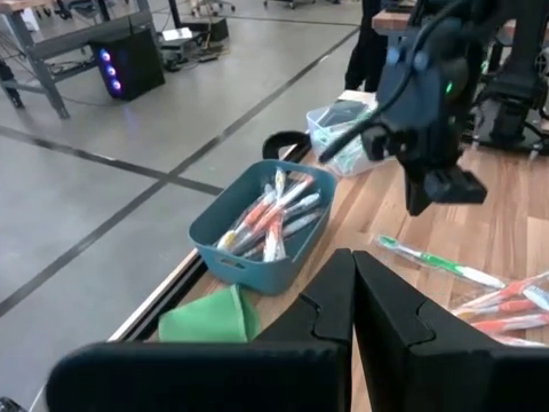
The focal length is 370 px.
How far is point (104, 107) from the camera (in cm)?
311.9
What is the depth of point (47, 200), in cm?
212.5
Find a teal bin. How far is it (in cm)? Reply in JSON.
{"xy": [268, 278], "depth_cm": 44.9}
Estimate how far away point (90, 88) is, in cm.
339.6
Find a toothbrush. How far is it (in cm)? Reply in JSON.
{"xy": [428, 259], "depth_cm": 51.7}
